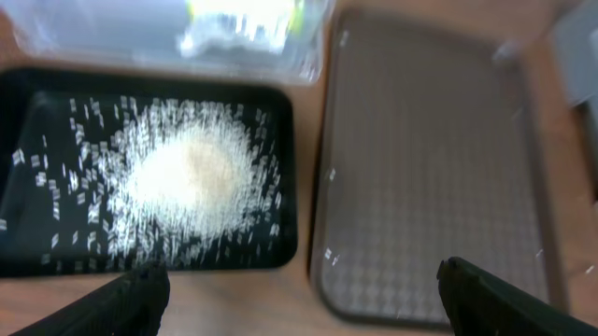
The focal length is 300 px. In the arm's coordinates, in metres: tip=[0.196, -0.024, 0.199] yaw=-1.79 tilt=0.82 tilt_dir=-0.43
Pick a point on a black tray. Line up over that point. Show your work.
Black tray: at (38, 90)
Spot straight below the gripper: (251, 274)
Error right in the image ≈ -0.221 m
Error up in the image ≈ 0.171 m
Image right, in the arm's axes = (cos(yaw), sin(yaw)) = (cos(-1.79), sin(-1.79)) = (-0.217, -0.976)
Image up, in the arm's axes = (-sin(yaw), cos(yaw)) = (0.976, -0.217)
Move = error right × image right + error up × image up = -0.221 × (-0.217, -0.976) + 0.171 × (0.976, -0.217) = (0.215, 0.179) m
Target = tip + move = (0.196, -0.024) + (0.215, 0.179) = (0.411, 0.155) m
Length of the move = √(0.215² + 0.179²) = 0.280 m
Lined up to begin with (within 0.02 m)? 0.280 ≥ 0.02, so no
